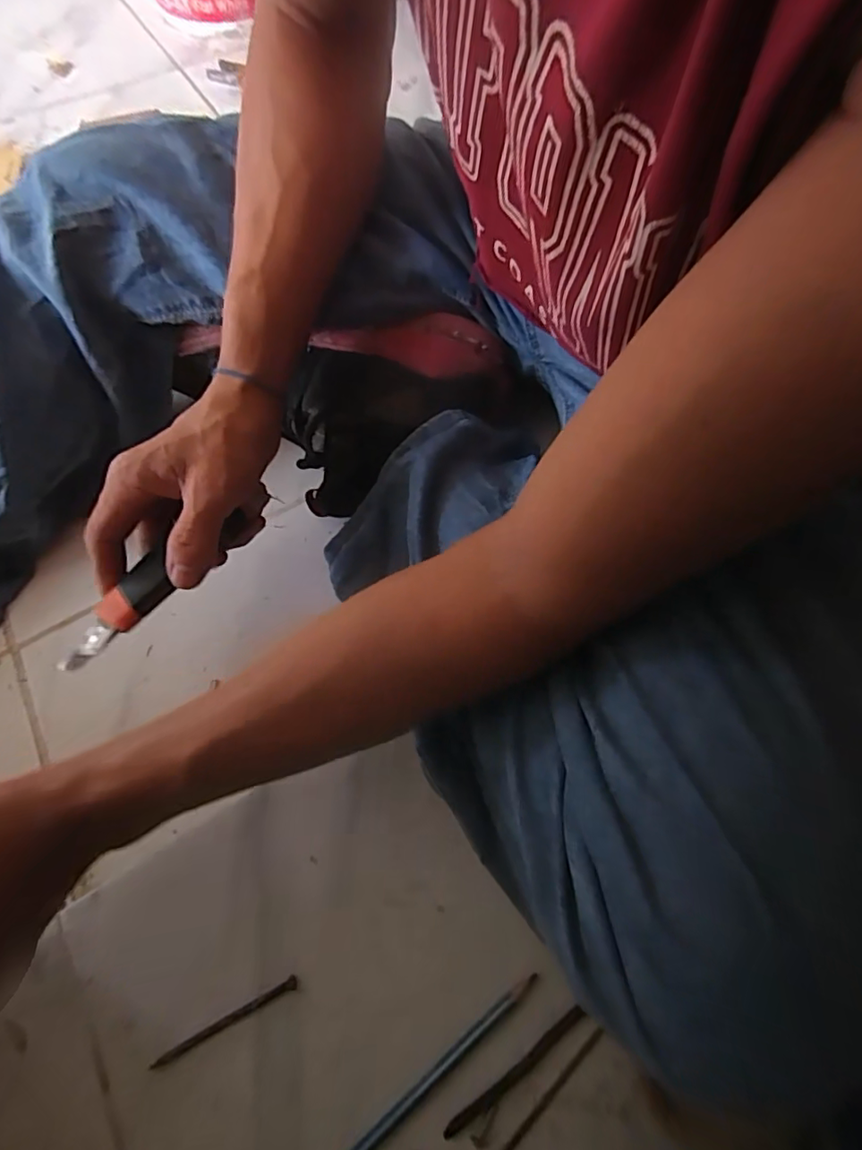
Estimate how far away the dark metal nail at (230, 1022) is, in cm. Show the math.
Edge pixels: (150, 1070), (297, 979)
True span ~ 9.3 cm
Apparent span = sqrt((297 - 150)**2 + (1070 - 979)**2) = 173 px
Focal length ~ 520 px
Distance from the camera = focal length * true span / apparent span = 520 * 9.3 / 173 = 28.0 cm
